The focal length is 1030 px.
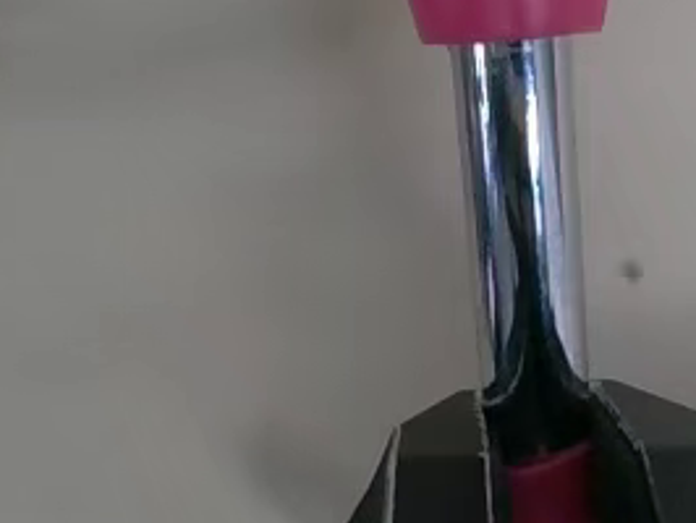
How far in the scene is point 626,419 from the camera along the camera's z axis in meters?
0.08

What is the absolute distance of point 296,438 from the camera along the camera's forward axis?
12.9cm

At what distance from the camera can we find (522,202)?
0.09 metres

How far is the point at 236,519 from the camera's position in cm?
13.3

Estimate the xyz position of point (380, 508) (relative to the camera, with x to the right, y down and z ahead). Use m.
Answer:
(0.002, 0.018, 0.074)

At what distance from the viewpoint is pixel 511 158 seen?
8.6 cm

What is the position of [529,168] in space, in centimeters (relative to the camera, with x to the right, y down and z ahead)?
(1.5, -0.8, 8.7)

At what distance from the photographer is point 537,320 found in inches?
3.54

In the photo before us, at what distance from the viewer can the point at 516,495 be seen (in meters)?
0.09

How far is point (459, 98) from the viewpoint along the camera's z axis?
8.8 centimetres

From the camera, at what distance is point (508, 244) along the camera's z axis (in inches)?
3.49

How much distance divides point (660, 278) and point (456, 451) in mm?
47

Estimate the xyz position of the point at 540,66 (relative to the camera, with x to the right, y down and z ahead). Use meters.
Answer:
(0.016, -0.016, 0.085)
